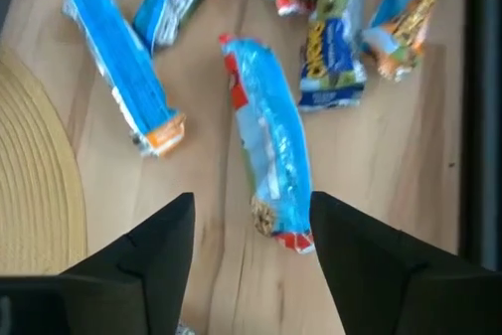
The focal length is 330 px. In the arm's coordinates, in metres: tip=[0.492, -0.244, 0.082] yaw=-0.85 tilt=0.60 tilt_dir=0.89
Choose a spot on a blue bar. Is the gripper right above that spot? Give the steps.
Blue bar: pixel (269, 180)
Going straight down, the gripper lands at: (261, 216)
Error right in the image ≈ 0.005 m
Error up in the image ≈ 0.018 m
Image right, in the arm's axes = (cos(yaw), sin(yaw)) = (cos(-0.85), sin(-0.85)) = (0.660, -0.751)
Image up, in the arm's axes = (-sin(yaw), cos(yaw)) = (0.751, 0.660)
Move = error right · image right + error up · image up = 0.005 · (0.660, -0.751) + 0.018 · (0.751, 0.660) = (0.017, 0.008) m
Goal = tip + move = (0.492, -0.244) + (0.017, 0.008) = (0.509, -0.236) m
Length of the move = √(0.017² + 0.008²) = 0.019 m
Lined up (within 0.02 m)? 0.019 < 0.02, so yes
